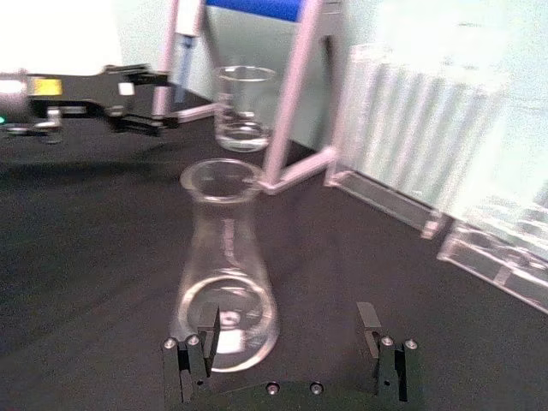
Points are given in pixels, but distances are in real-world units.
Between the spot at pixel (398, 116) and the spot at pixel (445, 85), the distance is 6.9 cm.
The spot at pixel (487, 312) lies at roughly 31.5 cm from the camera.
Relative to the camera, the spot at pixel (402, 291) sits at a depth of 32.9 cm.
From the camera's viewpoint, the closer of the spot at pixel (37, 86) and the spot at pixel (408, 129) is the spot at pixel (37, 86).
